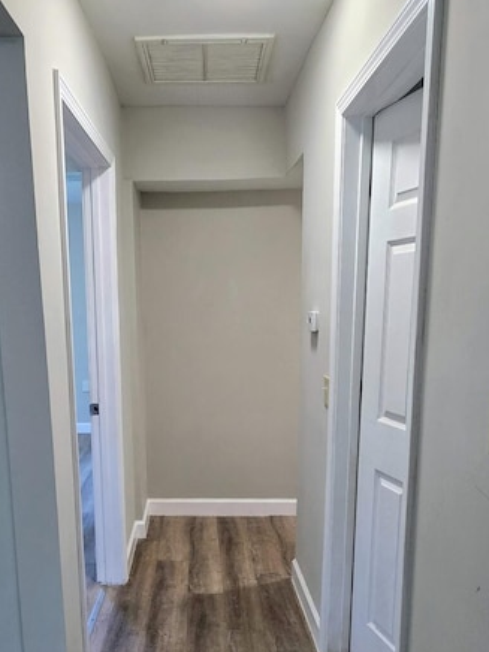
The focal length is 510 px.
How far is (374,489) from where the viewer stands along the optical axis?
73.1 inches

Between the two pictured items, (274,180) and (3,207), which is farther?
(274,180)

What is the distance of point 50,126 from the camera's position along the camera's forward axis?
5.13 feet

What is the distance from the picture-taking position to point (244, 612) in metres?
2.29

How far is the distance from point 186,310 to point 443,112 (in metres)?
2.34

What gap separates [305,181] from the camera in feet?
8.32

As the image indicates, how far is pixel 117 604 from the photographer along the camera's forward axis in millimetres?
2315

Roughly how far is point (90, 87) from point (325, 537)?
203cm

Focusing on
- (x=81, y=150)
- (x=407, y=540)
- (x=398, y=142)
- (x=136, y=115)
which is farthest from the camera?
(x=136, y=115)

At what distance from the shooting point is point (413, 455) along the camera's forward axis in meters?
1.26

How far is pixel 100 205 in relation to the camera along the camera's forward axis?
2457 mm

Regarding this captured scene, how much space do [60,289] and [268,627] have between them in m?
1.76

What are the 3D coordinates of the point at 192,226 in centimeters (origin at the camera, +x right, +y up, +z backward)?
(-36, 61, -337)

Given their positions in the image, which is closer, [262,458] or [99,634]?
[99,634]

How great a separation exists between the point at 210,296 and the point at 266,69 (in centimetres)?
132

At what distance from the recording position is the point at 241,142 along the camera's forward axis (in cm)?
301

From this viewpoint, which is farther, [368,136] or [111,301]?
[111,301]

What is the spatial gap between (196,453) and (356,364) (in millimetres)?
1817

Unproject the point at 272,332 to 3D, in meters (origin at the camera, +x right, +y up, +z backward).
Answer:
(0.17, -0.07, -3.44)

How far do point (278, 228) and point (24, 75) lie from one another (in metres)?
2.21

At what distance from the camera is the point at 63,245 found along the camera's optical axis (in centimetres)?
166

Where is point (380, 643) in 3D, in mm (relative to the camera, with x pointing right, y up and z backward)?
(500, -1184, -1789)

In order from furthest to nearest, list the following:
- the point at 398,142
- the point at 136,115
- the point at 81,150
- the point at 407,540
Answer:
the point at 136,115 → the point at 81,150 → the point at 398,142 → the point at 407,540
